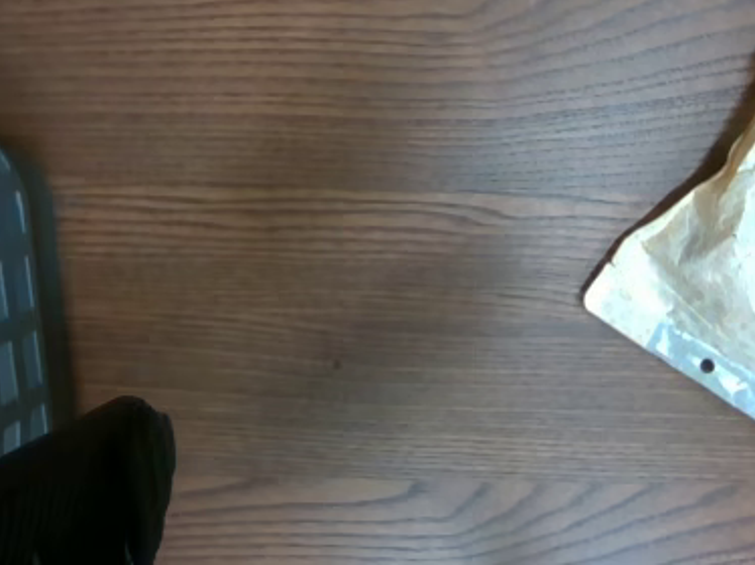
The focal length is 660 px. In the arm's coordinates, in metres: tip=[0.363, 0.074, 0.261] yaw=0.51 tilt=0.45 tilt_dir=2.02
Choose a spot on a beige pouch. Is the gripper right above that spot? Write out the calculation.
Beige pouch: at (743, 285)
Going straight down, the gripper lands at: (458, 260)
Gap right in the picture ≈ 0.145 m
Gap up in the picture ≈ -0.008 m
Picture right, in the arm's axes = (cos(yaw), sin(yaw)) = (cos(0.51), sin(0.51)) = (0.873, 0.488)
Picture up, in the arm's axes = (-sin(yaw), cos(yaw)) = (-0.488, 0.873)
Move = gap right × picture right + gap up × picture up = 0.145 × (0.873, 0.488) + (-0.008) × (-0.488, 0.873) = (0.130, 0.064) m
Goal = tip + move = (0.363, 0.074) + (0.130, 0.064) = (0.493, 0.138) m
Length of the move = √(0.130² + 0.064²) = 0.145 m
Lined up (within 0.02 m)? 0.145 ≥ 0.02, so no
